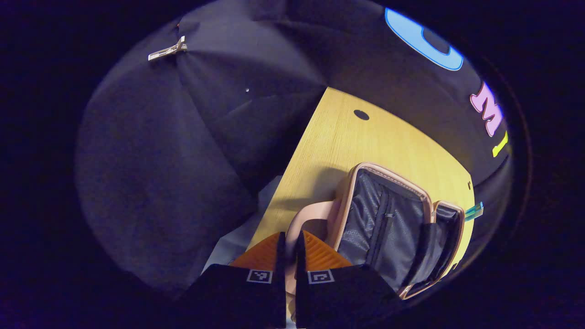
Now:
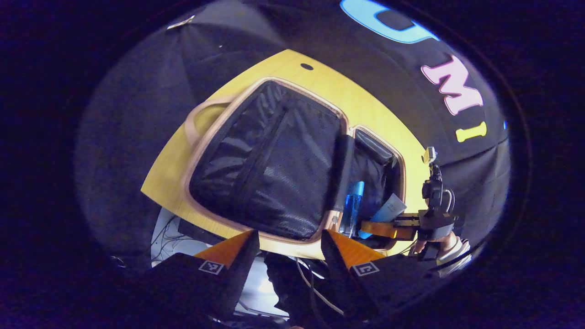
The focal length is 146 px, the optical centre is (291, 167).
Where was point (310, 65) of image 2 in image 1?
[363, 111]
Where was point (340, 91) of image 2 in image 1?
[404, 142]
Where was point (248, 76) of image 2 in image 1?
[305, 142]
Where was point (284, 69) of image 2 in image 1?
[344, 125]
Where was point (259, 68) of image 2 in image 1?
[316, 127]
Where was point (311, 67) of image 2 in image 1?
[366, 115]
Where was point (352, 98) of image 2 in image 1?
[415, 149]
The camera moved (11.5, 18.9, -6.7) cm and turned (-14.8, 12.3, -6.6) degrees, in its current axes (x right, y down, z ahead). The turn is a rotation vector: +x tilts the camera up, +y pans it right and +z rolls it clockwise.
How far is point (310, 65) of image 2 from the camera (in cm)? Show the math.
Match in image 1: (363, 111)
Lens distortion: too large to triangulate
Depth by eye ≈ 48.6 cm
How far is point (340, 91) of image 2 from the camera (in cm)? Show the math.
Match in image 1: (404, 142)
Lens distortion: too large to triangulate
Depth by eye ≈ 49.3 cm
